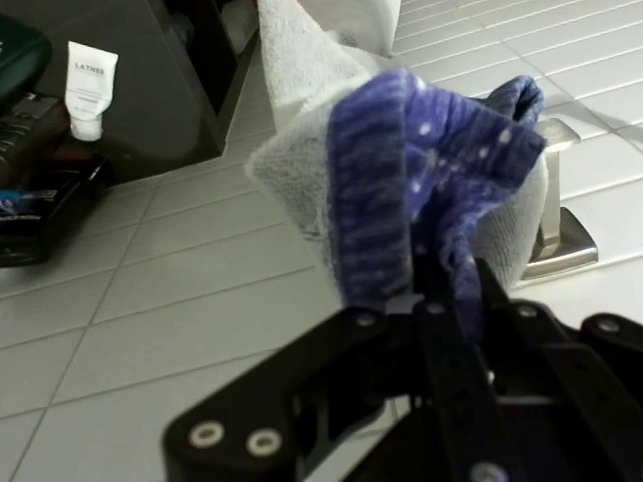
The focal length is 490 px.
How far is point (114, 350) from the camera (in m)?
0.35
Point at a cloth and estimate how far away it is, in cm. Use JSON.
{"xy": [370, 188], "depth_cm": 13.7}
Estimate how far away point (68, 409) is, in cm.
32.0
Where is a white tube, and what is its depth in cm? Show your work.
Location: (91, 90)
Edges: (81, 140), (93, 47)
Size in the image = sqrt((93 - 81)^2 + (140 - 47)^2) = 94 px
True size: about 9.9 cm
Depth = focal length * true size / size in the image = 490 * 9.9 / 94 = 51.6 cm
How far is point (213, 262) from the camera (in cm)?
41.4
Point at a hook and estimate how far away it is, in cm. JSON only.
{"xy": [558, 227], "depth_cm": 29.8}
